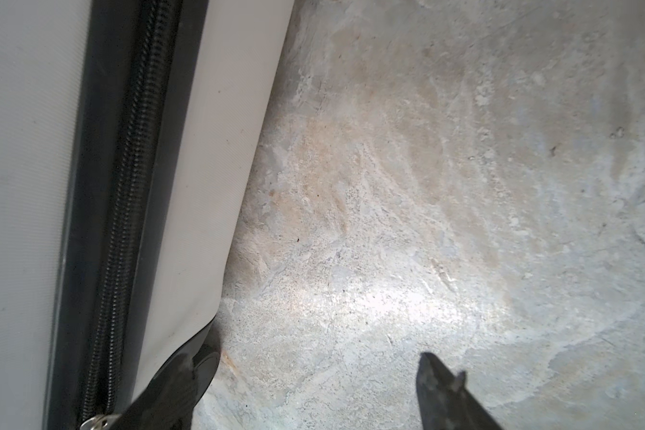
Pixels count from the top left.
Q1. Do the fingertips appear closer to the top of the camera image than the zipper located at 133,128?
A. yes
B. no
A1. B

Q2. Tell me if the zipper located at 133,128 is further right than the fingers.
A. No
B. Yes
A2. A

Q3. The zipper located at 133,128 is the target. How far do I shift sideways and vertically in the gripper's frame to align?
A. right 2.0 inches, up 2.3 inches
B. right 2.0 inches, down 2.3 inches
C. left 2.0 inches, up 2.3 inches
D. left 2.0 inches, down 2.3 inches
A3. C

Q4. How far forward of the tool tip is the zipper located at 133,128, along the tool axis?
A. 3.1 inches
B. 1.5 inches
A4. B

